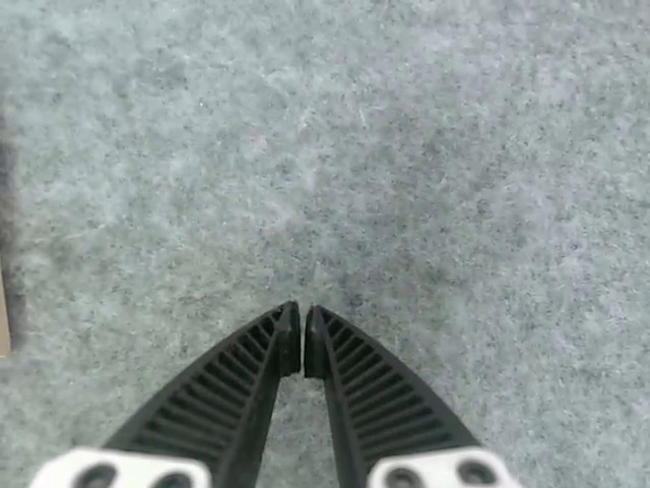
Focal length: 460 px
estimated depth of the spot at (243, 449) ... 8.5 centimeters
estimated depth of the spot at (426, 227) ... 17.9 centimeters
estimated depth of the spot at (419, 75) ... 19.5 centimeters
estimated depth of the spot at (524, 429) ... 16.4 centimeters
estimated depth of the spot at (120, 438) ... 8.1 centimeters
